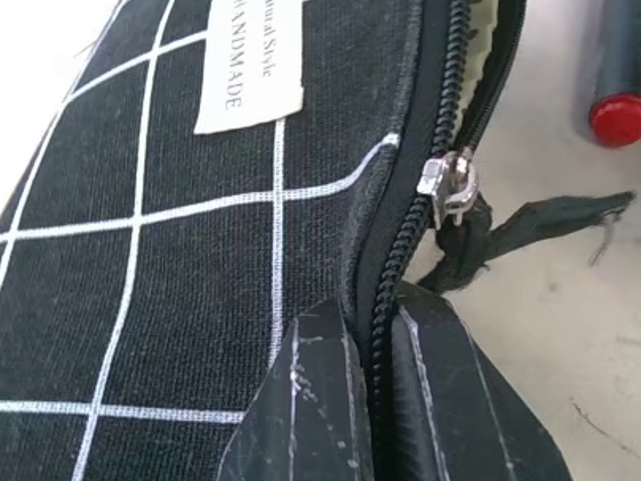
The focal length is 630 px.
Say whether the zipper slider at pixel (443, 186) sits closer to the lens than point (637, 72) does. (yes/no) Yes
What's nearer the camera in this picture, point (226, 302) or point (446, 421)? Point (446, 421)
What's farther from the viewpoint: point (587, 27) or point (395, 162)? Point (587, 27)
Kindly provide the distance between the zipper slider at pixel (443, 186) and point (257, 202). 4.3 centimeters
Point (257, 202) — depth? 12.5 centimeters
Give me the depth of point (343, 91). 12.1 centimeters
